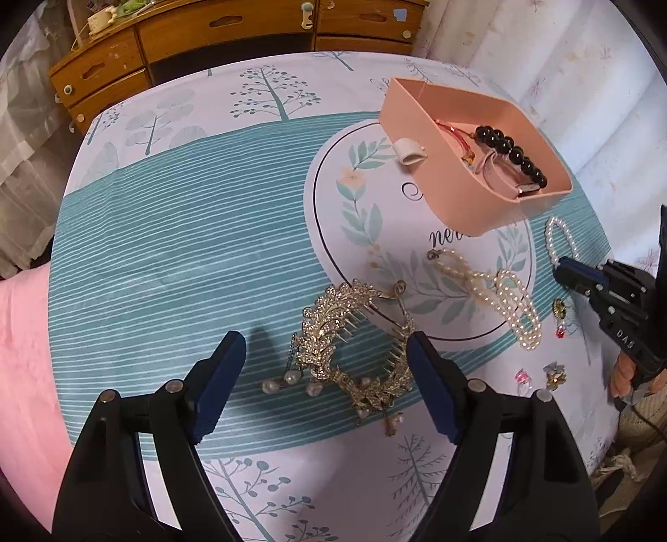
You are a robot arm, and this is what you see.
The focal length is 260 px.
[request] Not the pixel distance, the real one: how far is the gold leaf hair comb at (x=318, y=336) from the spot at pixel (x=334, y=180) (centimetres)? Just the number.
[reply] 10.8
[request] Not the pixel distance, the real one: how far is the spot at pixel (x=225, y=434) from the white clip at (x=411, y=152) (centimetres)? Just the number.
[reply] 20.8
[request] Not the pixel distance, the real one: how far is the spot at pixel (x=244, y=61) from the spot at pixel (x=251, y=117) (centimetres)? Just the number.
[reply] 14.0
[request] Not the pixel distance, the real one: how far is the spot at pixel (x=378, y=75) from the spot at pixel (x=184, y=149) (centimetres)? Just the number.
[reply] 23.9
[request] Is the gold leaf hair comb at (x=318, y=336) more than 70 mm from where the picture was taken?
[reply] yes
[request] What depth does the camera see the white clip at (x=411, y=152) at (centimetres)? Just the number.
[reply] 15.5
